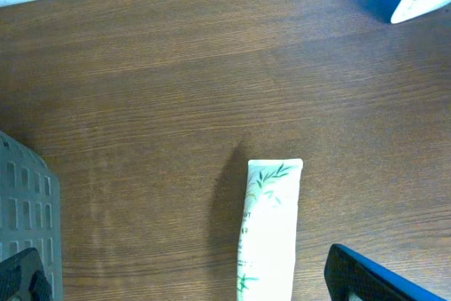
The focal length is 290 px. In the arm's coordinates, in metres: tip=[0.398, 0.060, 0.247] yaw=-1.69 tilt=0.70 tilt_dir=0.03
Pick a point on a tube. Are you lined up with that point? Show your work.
Tube: at (267, 240)
Going straight down, the gripper lands at: (210, 239)
Error right in the image ≈ 0.060 m
Error up in the image ≈ 0.001 m
Image right, in the arm's axes = (cos(yaw), sin(yaw)) = (cos(-1.69), sin(-1.69)) = (-0.119, -0.993)
Image up, in the arm's axes = (-sin(yaw), cos(yaw)) = (0.993, -0.119)
Move = error right × image right + error up × image up = 0.060 × (-0.119, -0.993) + 0.001 × (0.993, -0.119) = (-0.006, -0.060) m
Goal = tip + move = (0.398, 0.060) + (-0.006, -0.060) = (0.392, 0.000) m
Distance to move = √((-0.006)² + (-0.060)²) = 0.060 m
Lined up (within 0.02 m)? 0.060 ≥ 0.02, so no
